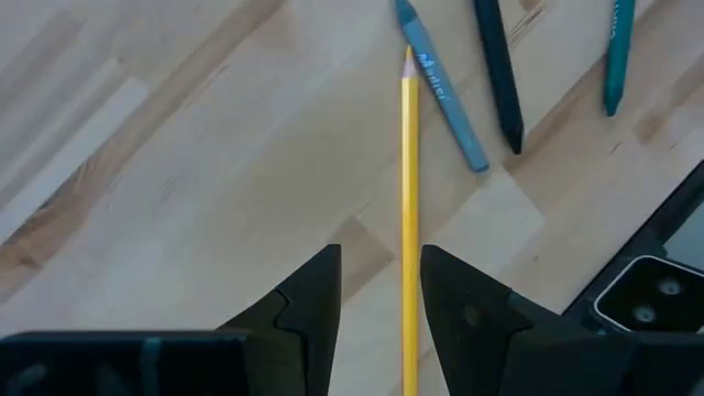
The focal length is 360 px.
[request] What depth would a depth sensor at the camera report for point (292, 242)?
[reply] 0.163 m
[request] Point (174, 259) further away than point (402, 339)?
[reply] no
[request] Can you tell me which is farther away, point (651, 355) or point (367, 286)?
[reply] point (367, 286)
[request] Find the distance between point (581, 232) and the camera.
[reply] 0.198 m
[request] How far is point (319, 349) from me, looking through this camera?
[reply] 0.068 m
